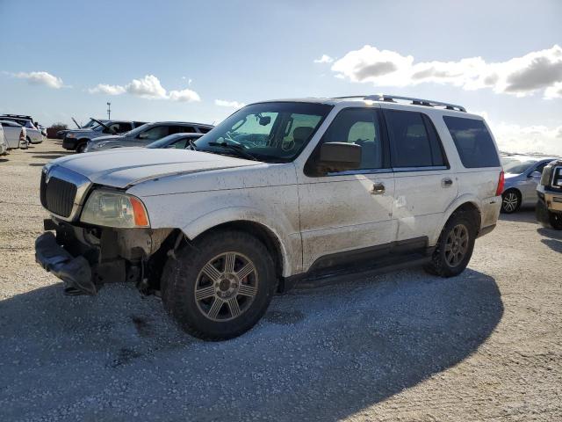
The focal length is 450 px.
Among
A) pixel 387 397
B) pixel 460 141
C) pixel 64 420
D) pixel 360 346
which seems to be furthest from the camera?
pixel 460 141

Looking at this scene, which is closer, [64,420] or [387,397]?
[64,420]

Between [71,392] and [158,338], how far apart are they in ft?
2.66

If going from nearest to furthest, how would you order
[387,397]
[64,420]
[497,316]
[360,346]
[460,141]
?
[64,420] → [387,397] → [360,346] → [497,316] → [460,141]

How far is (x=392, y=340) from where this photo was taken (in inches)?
146

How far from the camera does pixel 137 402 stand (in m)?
2.68

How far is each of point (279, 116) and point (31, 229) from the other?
413 cm

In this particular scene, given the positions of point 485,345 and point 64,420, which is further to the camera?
point 485,345

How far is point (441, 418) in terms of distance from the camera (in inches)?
108

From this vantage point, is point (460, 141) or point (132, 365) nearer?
point (132, 365)

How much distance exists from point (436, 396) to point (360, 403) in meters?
0.54

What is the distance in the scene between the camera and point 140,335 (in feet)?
11.4

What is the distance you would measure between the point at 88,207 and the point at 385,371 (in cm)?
243

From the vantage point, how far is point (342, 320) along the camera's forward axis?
4.02 metres

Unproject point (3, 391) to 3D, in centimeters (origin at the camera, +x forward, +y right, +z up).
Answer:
(269, -168, -109)

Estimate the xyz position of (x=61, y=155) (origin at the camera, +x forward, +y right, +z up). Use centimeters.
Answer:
(2159, -1065, 270)

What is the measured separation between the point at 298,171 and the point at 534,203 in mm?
10282

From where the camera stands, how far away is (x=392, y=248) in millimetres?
4543

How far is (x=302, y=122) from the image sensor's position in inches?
161

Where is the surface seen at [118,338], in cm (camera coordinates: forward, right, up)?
(341, -125, -98)

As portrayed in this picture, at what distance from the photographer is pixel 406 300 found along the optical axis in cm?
462

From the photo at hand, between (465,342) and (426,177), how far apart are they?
1.75 metres

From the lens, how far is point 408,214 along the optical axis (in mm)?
4574
